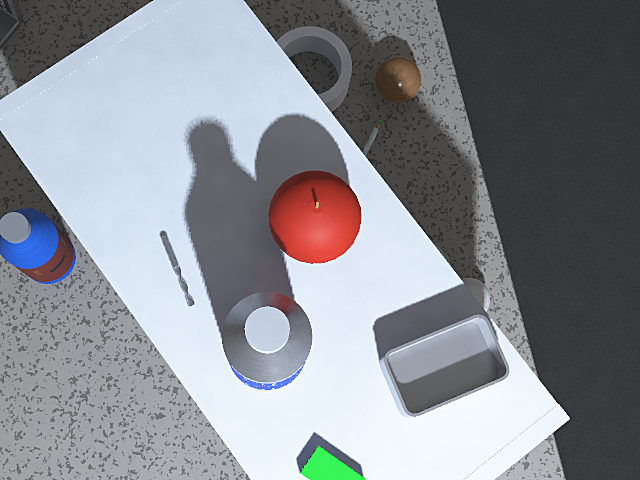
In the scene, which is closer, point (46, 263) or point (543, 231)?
point (46, 263)

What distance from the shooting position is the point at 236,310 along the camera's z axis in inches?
27.45

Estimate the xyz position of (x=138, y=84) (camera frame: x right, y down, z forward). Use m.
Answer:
(-0.156, -0.134, 0.847)

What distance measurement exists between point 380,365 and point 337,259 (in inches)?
3.74

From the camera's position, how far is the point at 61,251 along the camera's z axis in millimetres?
1093

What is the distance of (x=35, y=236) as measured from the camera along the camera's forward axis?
102.9 cm

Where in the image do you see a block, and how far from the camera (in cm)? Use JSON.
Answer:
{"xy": [327, 467], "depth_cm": 77.6}

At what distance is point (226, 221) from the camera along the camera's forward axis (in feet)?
2.710

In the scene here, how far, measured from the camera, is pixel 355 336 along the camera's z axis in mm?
812

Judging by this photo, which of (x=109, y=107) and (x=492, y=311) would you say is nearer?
(x=109, y=107)

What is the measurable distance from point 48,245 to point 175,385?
22.5cm

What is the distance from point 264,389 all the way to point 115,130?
255 millimetres

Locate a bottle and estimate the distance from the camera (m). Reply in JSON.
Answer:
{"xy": [36, 246], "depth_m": 1.035}

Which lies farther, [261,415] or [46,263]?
[46,263]

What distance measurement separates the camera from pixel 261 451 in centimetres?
78.9

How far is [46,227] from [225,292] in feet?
1.052

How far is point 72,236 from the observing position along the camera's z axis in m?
1.176

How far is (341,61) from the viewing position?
3.899 feet

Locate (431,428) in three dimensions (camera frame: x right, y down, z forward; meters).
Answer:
(0.090, 0.153, 0.799)
